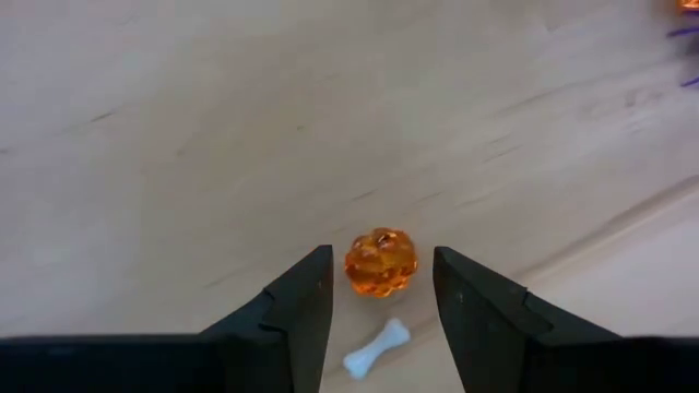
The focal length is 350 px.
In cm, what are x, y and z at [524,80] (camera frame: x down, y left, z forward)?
(-3.9, -5.6, 11.4)

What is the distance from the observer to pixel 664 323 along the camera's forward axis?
0.484ft

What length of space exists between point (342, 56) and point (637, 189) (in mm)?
119

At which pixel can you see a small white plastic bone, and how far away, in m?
(375,348), 0.128 m

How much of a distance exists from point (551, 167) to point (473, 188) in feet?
0.097

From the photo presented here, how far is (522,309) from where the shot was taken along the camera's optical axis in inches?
2.63

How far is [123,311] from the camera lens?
0.362ft

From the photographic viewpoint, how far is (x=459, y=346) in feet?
0.284

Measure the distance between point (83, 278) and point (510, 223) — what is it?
0.140m

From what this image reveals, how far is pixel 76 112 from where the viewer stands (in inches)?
3.79

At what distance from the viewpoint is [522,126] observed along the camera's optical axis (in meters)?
0.118

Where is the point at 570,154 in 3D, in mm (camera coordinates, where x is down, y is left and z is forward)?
(-16, -76, 123)

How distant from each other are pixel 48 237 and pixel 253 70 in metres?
0.077

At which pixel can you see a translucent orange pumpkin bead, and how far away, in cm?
(380, 262), 10.7 cm

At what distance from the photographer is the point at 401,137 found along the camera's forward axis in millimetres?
112

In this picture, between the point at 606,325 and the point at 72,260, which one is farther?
the point at 606,325

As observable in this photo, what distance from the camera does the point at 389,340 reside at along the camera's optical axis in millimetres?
128

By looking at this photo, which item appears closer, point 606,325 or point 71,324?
point 71,324
